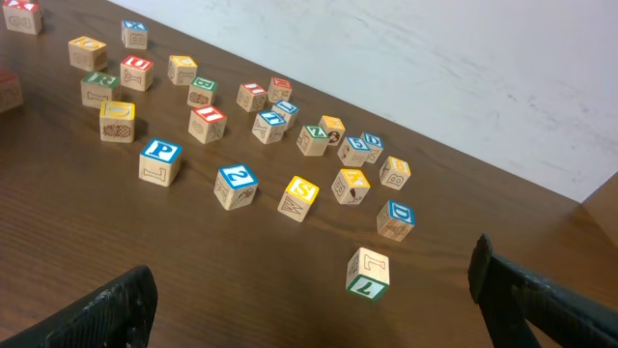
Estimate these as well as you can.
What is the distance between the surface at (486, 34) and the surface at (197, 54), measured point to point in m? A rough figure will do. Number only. 0.48
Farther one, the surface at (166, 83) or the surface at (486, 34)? surface at (486, 34)
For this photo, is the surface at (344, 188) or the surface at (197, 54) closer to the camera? surface at (344, 188)
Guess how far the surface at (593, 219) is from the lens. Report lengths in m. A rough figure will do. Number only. 0.62
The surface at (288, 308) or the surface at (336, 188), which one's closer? surface at (288, 308)
